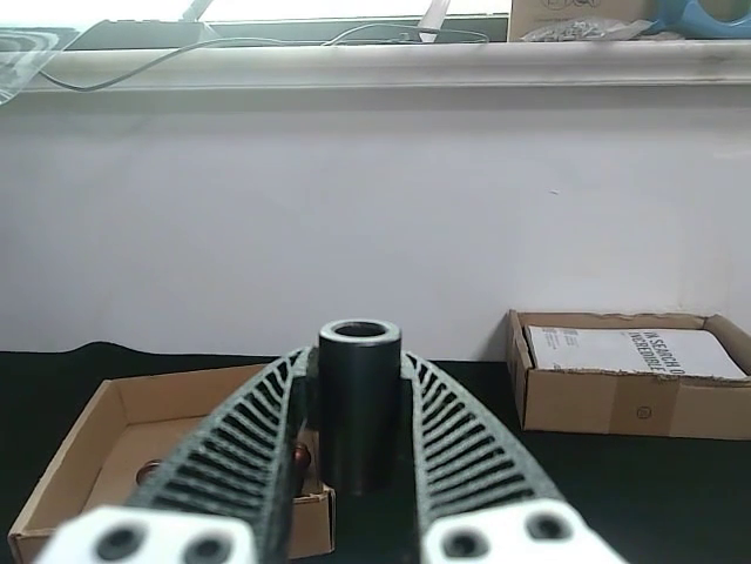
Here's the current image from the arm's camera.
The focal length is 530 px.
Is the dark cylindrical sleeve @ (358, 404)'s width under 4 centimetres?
Yes
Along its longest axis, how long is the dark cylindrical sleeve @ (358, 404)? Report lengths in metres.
0.041 metres
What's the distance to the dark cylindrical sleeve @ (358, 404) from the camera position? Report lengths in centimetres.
12.0 centimetres
